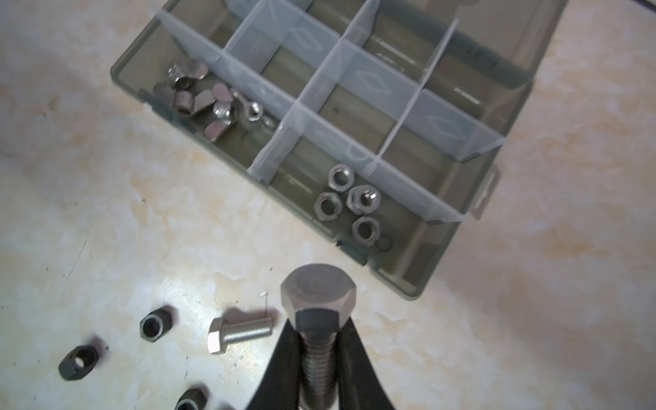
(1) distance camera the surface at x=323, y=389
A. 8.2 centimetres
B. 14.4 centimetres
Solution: A
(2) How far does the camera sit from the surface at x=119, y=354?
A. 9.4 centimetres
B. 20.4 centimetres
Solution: B
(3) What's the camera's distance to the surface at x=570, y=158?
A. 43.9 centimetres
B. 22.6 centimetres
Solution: B
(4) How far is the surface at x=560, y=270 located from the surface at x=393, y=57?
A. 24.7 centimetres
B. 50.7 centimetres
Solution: A
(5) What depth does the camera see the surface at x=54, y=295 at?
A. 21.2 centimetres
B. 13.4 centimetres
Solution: A
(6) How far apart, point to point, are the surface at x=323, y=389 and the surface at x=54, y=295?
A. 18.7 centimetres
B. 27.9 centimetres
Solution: B
